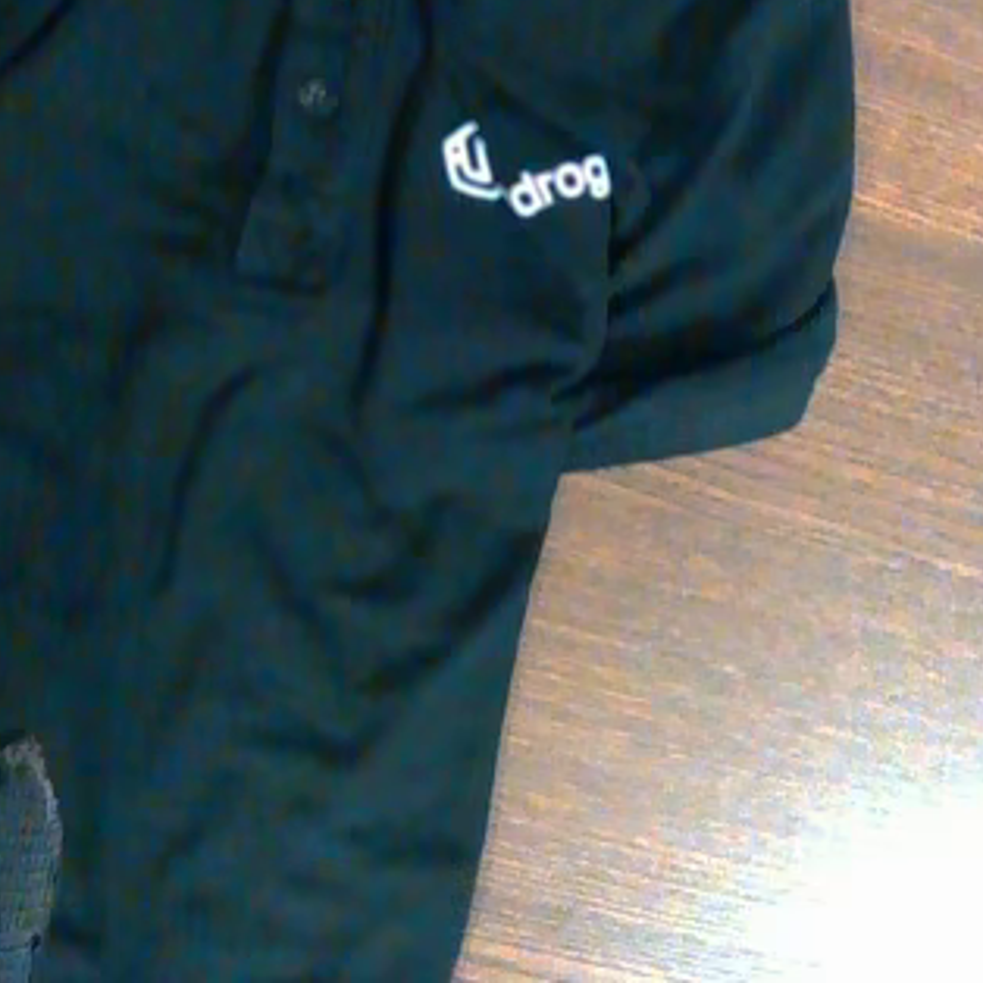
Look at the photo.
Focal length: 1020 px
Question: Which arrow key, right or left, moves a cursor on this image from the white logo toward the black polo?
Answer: left

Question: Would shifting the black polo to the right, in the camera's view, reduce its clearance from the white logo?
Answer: yes

